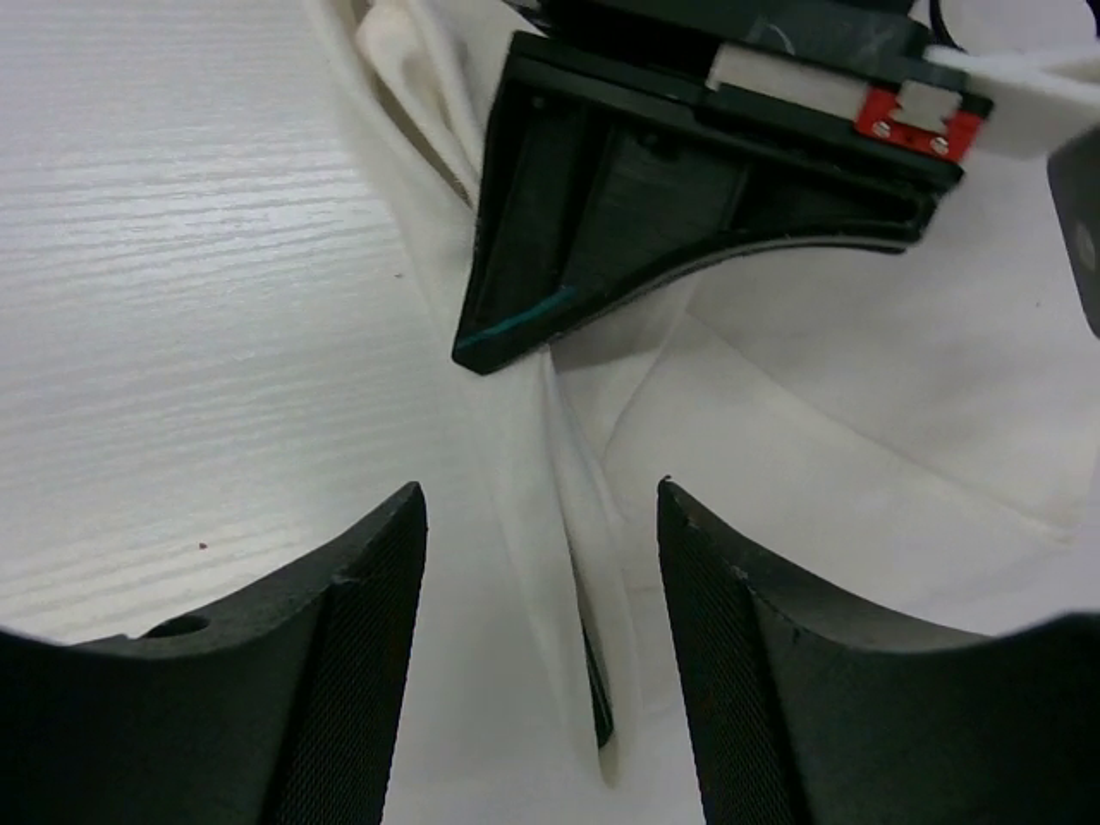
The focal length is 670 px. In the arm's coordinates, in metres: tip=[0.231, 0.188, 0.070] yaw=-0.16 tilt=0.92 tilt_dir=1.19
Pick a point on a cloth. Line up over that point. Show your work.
Cloth: pixel (884, 416)
Where the gripper would land: (538, 507)
Offset right in the picture ≈ 0.143 m
Offset up in the picture ≈ 0.021 m
Picture right, in the arm's axes = (cos(yaw), sin(yaw)) = (cos(-0.16), sin(-0.16)) = (0.987, -0.159)
Picture up, in the arm's axes = (-sin(yaw), cos(yaw)) = (0.159, 0.987)
Move = offset right × picture right + offset up × picture up = 0.143 × (0.987, -0.159) + 0.021 × (0.159, 0.987) = (0.144, -0.002) m
Target = tip + move = (0.231, 0.188) + (0.144, -0.002) = (0.375, 0.186) m
Distance to move = √(0.144² + (-0.002)²) = 0.144 m
Lined up already (within 0.02 m)? 0.144 ≥ 0.02, so no
